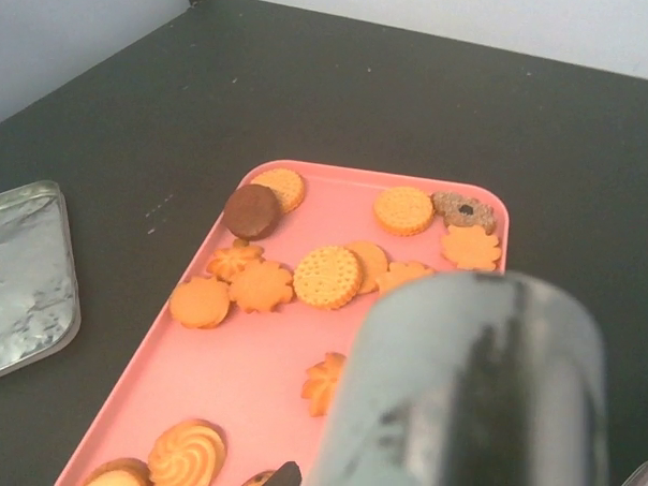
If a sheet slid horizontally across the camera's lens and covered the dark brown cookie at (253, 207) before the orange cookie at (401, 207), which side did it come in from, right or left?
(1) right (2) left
2

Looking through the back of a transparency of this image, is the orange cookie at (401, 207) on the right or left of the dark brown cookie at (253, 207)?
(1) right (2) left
2

